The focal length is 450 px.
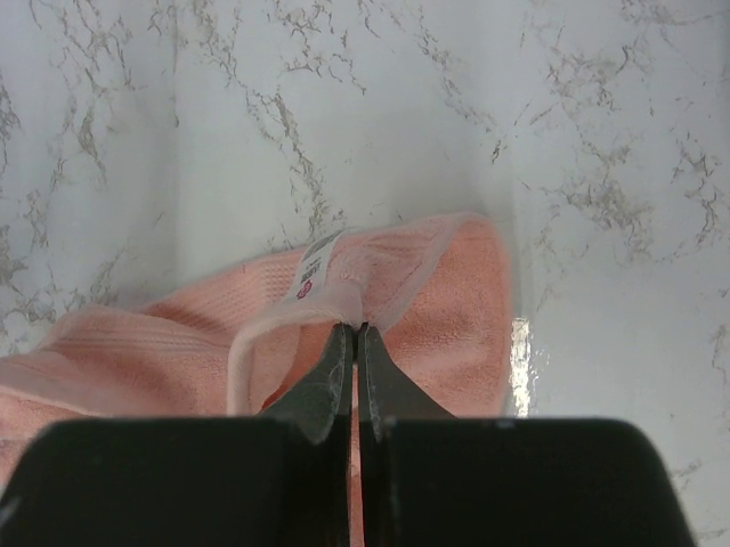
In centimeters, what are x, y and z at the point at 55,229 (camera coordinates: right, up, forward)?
(-22.2, 3.3, 31.9)

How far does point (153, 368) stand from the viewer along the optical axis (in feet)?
0.844

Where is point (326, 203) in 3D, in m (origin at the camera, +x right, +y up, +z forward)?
(-0.022, 0.043, 0.269)

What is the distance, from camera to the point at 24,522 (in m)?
0.030

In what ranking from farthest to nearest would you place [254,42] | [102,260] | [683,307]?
[102,260] → [254,42] → [683,307]

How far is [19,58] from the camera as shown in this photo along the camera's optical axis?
1.056 feet

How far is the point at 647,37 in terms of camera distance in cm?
22.6

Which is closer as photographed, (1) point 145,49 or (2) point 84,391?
(2) point 84,391

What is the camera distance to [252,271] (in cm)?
27.4

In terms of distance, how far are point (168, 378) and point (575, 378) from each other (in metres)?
0.228

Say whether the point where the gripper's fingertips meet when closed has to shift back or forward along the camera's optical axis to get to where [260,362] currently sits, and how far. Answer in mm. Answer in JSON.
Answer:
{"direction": "forward", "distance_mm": 43}

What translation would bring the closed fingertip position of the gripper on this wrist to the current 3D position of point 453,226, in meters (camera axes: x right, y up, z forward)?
(0.051, 0.047, 0.093)

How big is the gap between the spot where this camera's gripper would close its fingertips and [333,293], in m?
0.024

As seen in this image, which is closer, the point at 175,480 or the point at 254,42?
the point at 175,480

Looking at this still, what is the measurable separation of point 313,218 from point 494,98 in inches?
4.86

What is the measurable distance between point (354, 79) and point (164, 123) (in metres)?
0.131

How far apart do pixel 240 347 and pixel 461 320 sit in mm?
120

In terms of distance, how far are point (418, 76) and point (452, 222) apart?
87 mm

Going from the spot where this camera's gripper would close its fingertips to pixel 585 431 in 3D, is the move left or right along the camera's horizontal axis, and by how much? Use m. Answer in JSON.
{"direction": "right", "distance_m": 0.019}

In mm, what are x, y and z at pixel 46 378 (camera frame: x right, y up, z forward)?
(-168, -55, 233)

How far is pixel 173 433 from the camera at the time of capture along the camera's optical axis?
3.4cm

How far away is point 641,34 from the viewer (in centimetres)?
22.7

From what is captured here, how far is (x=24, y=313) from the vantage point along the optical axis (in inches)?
12.90

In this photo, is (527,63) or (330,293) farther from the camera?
(527,63)

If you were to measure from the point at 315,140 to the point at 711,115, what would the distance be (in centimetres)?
20.9

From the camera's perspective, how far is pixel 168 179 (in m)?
0.295

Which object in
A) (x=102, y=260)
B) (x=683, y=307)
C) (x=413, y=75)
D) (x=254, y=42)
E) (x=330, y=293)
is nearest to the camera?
(x=330, y=293)
